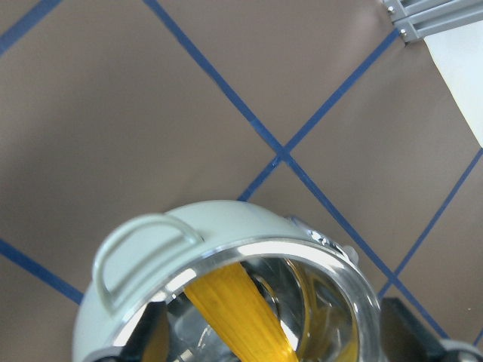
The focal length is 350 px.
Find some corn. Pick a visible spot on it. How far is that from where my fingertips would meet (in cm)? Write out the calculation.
Where the fingertips would meet: at (270, 307), depth ≈ 16.0 cm
Corn: at (238, 317), depth ≈ 27.5 cm
Ahead = object depth − fingertip depth = 27.5 − 16.0 = 11.5 cm
Right of the fingertips ≈ -1.7 cm
Down from the fingertips ≈ 5.0 cm
Straight-line distance = √(ahead² + right² + down²) = √(11.5² + (-1.7)² + 5.0²) = 12.7 cm
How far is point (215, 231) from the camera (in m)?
0.230
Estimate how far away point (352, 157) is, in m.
0.415
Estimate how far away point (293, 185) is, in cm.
39.0
